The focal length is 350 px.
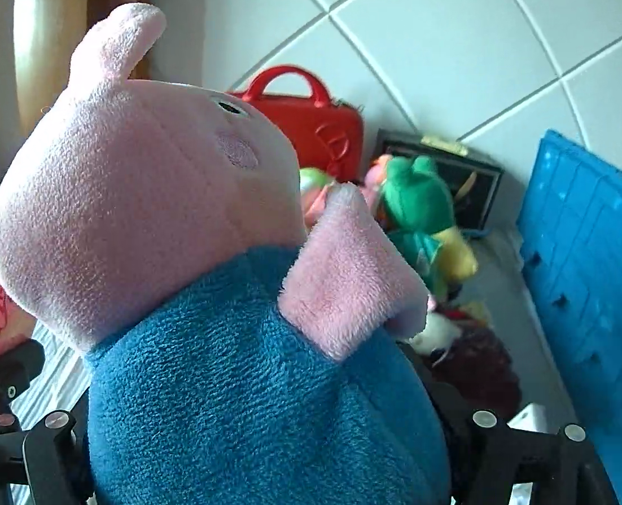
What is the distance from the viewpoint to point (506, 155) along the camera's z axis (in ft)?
2.442

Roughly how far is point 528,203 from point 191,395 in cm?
68.7

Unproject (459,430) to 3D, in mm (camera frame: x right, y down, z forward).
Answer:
(37, 43, 72)

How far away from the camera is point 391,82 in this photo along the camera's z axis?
27.95 inches

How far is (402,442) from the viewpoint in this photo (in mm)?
63

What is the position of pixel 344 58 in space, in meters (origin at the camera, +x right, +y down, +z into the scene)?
(0.084, -0.429, 0.696)

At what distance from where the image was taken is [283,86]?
74.9 centimetres

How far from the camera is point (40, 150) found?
61mm

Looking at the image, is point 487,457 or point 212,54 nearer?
point 487,457

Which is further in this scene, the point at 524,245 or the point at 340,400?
the point at 524,245

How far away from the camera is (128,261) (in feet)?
0.224

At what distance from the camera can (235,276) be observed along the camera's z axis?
3.03 inches

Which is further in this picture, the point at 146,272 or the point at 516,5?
the point at 516,5

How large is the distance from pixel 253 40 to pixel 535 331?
84.4 centimetres

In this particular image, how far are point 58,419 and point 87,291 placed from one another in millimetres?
38

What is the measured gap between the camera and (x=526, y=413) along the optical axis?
26.7 cm

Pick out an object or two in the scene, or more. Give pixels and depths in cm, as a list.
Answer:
- pig plush (222, 308): 7.2 cm
- small green frog toy (414, 201): 43.1 cm

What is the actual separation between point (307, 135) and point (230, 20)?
0.379 metres
